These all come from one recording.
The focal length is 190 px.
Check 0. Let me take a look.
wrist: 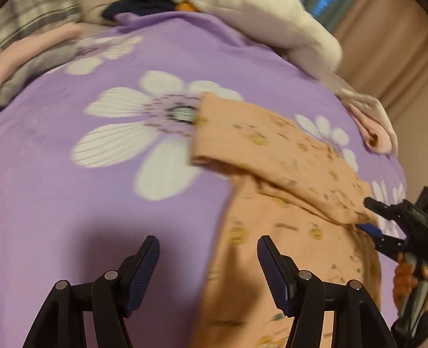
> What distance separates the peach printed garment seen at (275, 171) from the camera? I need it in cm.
22.1 cm
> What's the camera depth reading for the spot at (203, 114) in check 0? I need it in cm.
23.5 cm
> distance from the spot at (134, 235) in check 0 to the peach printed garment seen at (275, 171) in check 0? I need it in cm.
17.2 cm
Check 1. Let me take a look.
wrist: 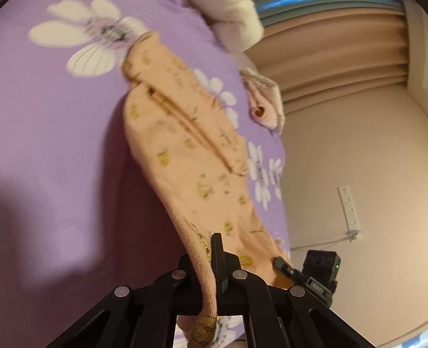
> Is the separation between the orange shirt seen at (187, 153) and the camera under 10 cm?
No
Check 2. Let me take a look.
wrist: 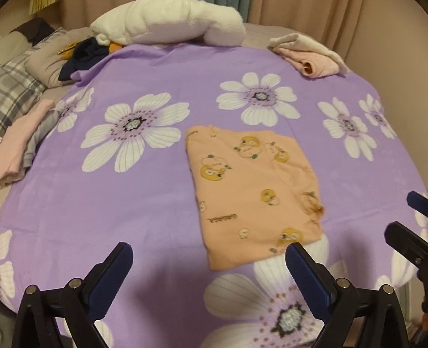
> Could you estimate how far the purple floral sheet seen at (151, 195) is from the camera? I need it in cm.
27.8 cm
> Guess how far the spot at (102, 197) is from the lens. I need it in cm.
26.8 cm
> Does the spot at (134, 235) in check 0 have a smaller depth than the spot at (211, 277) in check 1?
No
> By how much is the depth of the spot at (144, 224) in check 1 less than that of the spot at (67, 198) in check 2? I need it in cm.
9.4 cm
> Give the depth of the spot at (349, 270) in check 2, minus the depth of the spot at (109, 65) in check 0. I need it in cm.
-3.7 cm
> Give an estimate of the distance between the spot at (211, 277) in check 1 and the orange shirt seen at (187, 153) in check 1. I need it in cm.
19.1 cm
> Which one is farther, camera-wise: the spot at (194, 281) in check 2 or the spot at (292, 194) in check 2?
The spot at (292, 194) in check 2
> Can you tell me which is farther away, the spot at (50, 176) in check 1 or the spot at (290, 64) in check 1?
The spot at (290, 64) in check 1
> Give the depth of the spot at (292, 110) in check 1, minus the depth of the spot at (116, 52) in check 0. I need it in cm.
135.1 cm
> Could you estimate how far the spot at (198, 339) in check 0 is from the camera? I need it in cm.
9.5 cm
